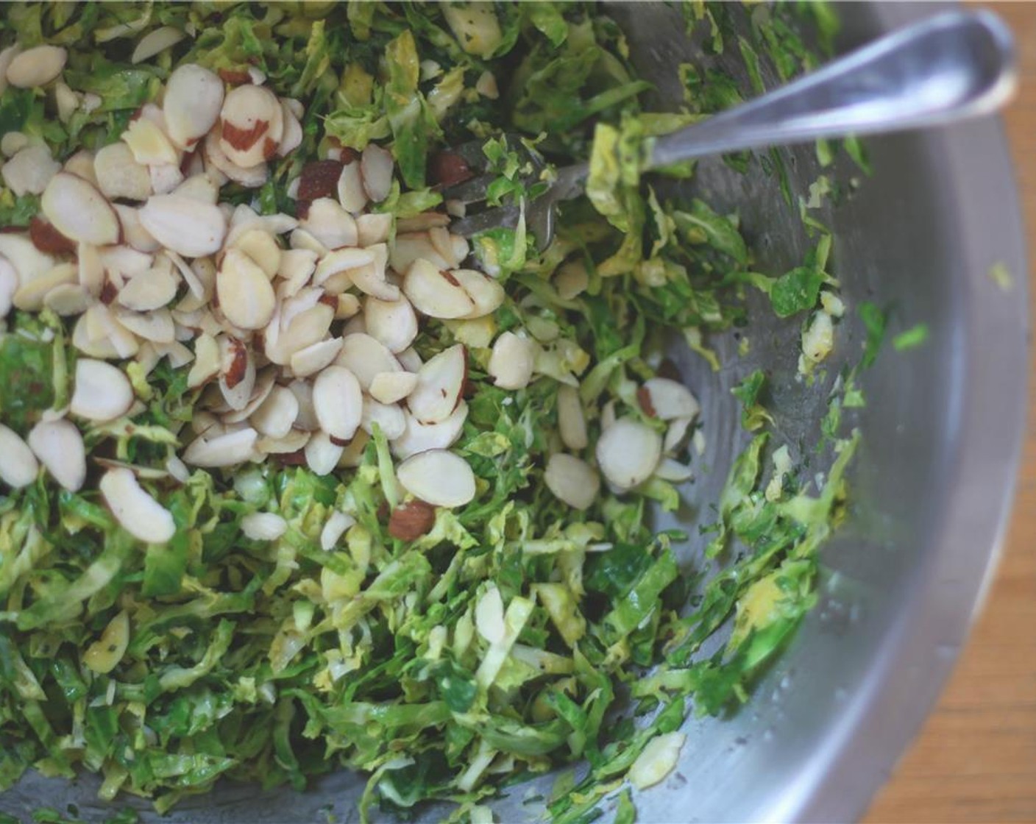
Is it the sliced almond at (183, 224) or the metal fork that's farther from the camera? the sliced almond
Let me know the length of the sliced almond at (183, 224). about 2.6 cm
